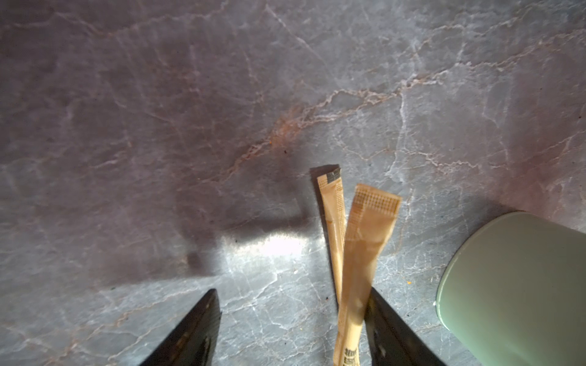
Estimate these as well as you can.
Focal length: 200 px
1. Between the surface at column 371, row 222 and the surface at column 301, row 285, which is nearer the lens?
The surface at column 371, row 222 is closer to the camera.
2. Could you estimate how far the surface at column 418, row 65 is from the camera? Roughly is fine.
I'd estimate 10 cm.
3. Depth estimate for the surface at column 365, row 354, please. Roughly is fine.
The depth is 15 cm.
4. Could you estimate how far the surface at column 330, row 259 is from the camera? Roughly is fine.
The camera is 12 cm from the surface at column 330, row 259.
5. Depth check: which is nearer the camera, the surface at column 481, row 178 or the surface at column 212, row 80?
The surface at column 212, row 80, by the look of it.
6. Using depth, how far is the surface at column 371, row 222 from the surface at column 418, row 65? Roughly is fine.
Just about 8 cm.
